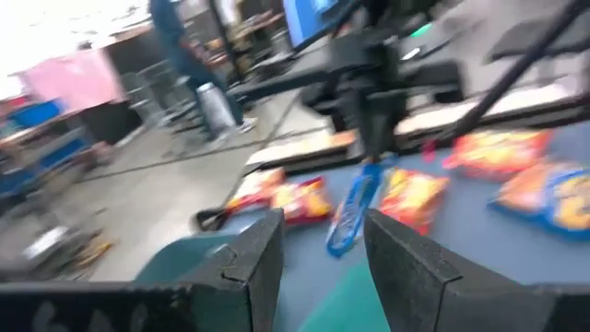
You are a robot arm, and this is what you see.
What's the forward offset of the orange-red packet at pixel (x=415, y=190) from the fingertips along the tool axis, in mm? 342 mm
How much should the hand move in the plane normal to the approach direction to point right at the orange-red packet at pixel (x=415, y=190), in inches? Right 7.0 in, down 5.5 in
